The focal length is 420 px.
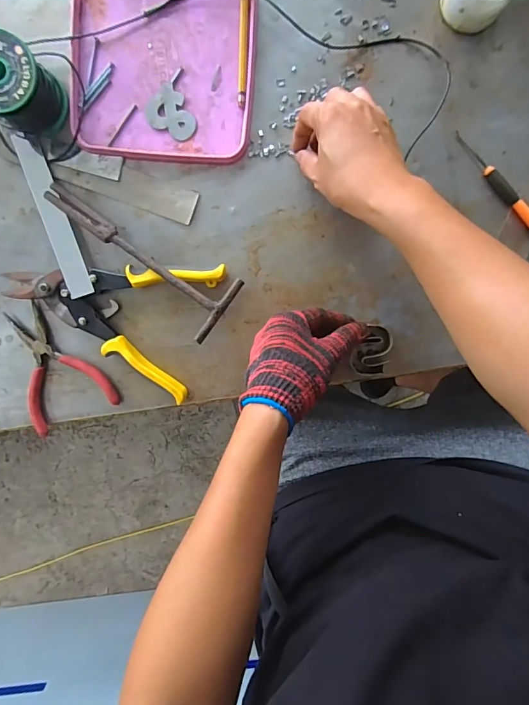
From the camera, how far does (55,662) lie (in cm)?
161.5

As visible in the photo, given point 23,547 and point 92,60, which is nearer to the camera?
point 92,60

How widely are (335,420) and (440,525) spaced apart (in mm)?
170

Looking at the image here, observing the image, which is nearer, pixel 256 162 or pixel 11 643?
pixel 256 162

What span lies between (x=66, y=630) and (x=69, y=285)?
1.678 m

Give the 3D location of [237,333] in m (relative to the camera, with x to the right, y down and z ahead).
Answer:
(-0.030, -0.021, 0.480)

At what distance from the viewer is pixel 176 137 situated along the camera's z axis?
1.491ft

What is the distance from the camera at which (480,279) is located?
0.305 meters

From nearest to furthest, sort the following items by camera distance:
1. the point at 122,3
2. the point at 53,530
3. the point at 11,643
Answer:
the point at 122,3 → the point at 53,530 → the point at 11,643

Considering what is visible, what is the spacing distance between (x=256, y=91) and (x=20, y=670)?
6.310 feet

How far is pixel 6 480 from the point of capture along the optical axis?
4.270 feet

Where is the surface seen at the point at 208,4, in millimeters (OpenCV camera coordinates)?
(-57, -355, 438)

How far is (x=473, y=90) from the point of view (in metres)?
0.445

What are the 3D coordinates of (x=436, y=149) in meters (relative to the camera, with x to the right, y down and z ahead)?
(0.183, -0.215, 0.452)

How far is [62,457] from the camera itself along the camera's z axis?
4.278 ft

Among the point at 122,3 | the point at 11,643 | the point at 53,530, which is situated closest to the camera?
the point at 122,3

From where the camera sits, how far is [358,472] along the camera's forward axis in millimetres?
477

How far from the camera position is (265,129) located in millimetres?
455

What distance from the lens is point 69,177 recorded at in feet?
1.516

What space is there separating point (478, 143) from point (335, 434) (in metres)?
0.357

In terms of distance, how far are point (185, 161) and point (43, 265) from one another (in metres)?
0.194

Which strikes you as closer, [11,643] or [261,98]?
[261,98]

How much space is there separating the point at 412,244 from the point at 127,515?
4.155 feet
